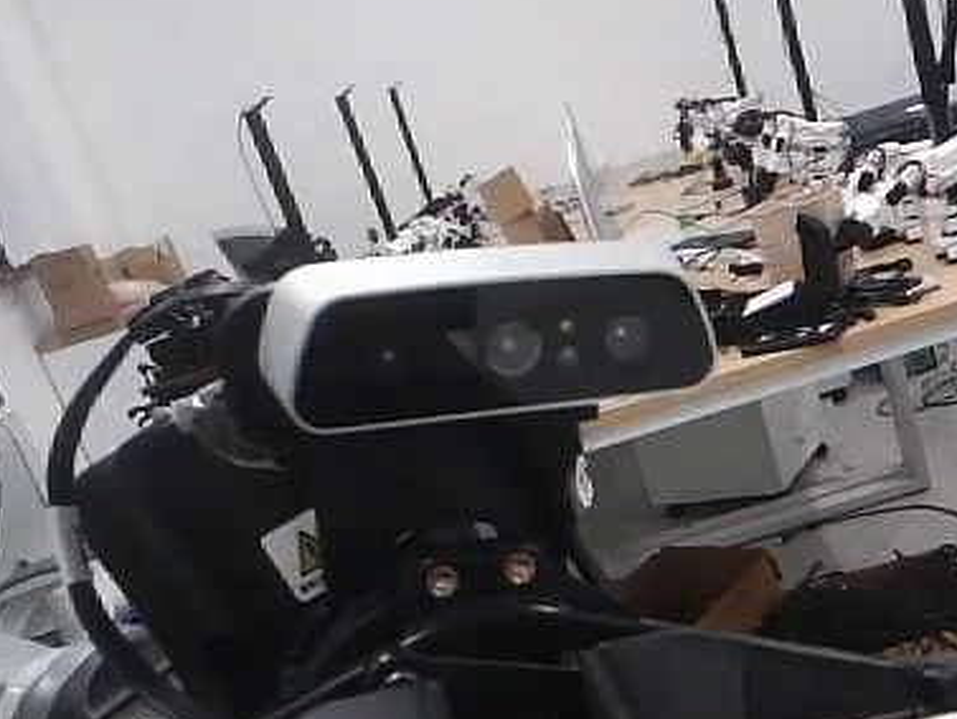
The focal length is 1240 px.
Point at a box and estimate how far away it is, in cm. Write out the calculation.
Pixel: (709, 588)
Endpoints: (625, 589), (780, 589)
Size in pixels = 780 - 625 = 155 px
True size ≈ 31.1 cm
Depth = focal length · true size / size in pixels = 1240 · 31.1 / 155 = 248.8 cm
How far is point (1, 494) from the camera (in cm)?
228.7
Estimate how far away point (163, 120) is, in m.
4.437
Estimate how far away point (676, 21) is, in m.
4.338
